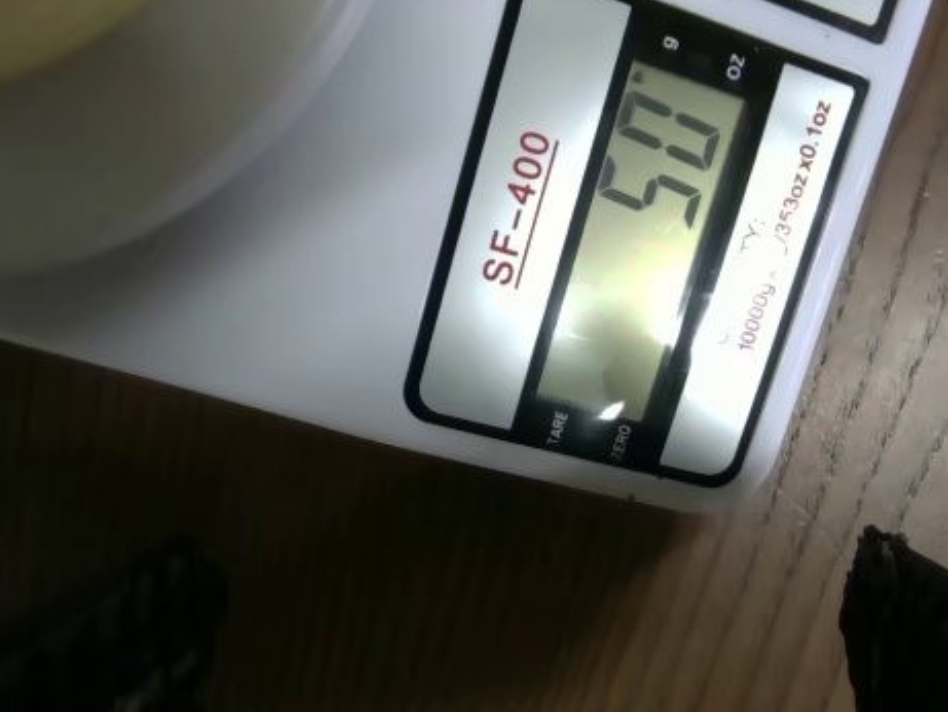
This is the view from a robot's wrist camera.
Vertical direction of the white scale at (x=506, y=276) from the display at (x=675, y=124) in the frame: down
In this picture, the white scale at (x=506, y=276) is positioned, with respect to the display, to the left.
